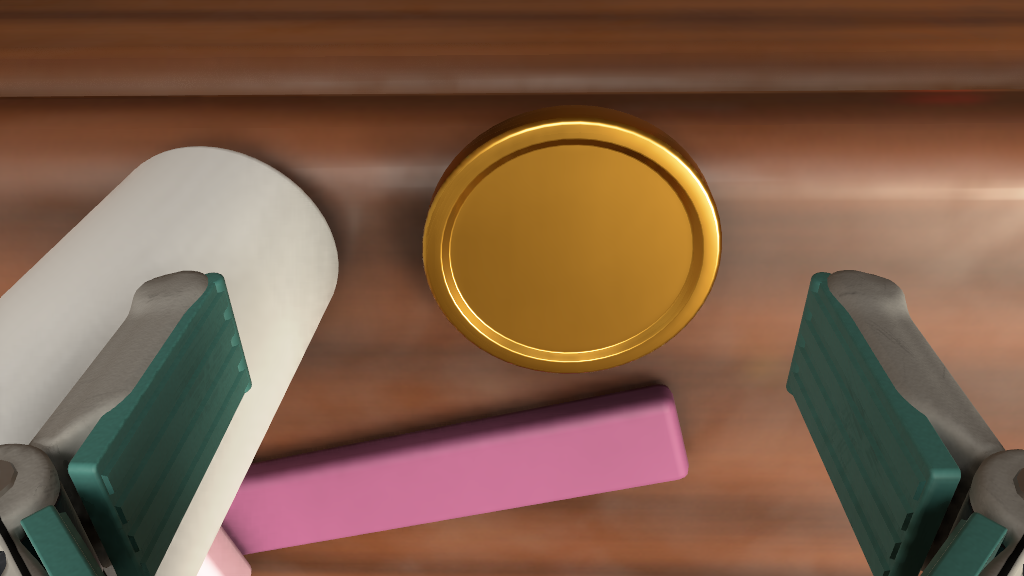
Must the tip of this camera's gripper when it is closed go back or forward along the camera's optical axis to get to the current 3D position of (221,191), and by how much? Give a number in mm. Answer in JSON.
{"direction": "forward", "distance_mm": 43}

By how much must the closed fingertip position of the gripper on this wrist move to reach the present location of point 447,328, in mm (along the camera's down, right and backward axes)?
(5, -20, -95)

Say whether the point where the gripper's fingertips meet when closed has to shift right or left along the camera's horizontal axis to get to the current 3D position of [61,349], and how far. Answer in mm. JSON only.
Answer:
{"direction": "left", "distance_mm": 77}

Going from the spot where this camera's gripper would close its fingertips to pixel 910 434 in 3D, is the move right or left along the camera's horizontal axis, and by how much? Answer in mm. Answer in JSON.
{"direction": "right", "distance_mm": 49}

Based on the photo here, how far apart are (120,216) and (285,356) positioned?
0.045 m

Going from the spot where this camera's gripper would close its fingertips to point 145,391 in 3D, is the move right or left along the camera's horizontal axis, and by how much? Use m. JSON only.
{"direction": "left", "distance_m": 0.050}

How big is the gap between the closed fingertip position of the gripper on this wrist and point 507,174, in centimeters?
6.3

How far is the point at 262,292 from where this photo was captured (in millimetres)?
170

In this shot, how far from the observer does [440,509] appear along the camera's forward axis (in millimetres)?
258

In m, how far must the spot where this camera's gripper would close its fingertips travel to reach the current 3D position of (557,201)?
0.064

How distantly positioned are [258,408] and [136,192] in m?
0.058

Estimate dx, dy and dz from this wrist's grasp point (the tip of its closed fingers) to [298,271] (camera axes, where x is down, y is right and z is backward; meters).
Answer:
(-0.011, -0.051, -0.048)

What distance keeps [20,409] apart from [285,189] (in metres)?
0.085

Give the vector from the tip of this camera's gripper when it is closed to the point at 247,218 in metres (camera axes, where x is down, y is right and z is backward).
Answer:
(-0.023, -0.061, -0.041)

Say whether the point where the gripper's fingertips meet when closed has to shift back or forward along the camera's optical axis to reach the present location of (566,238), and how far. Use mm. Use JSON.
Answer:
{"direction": "forward", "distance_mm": 62}

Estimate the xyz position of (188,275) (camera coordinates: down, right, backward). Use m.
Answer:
(-0.002, -0.053, -0.127)

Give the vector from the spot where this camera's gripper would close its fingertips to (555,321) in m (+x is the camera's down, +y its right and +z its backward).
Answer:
(0.002, 0.011, -0.077)

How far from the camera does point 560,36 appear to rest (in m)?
0.281

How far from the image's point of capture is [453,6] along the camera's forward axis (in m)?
0.318

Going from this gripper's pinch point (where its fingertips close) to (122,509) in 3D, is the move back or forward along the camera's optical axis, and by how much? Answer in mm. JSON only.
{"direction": "back", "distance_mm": 37}
